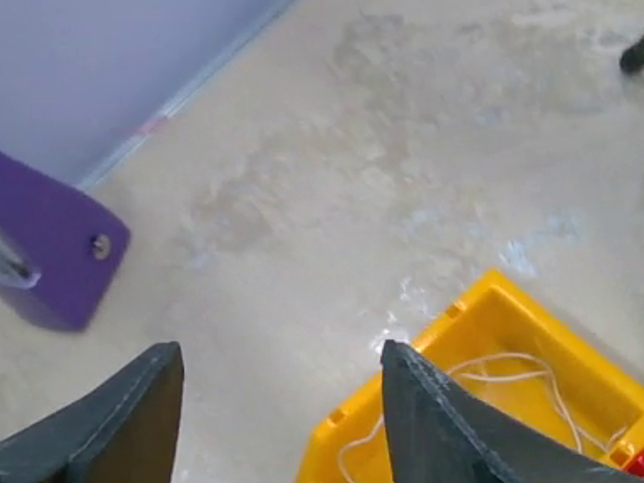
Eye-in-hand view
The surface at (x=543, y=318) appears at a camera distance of 363 mm.
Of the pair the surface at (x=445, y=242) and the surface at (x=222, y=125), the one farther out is the surface at (x=222, y=125).
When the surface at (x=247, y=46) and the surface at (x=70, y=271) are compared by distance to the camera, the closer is the surface at (x=70, y=271).
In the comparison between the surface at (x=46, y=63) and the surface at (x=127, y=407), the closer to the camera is the surface at (x=127, y=407).
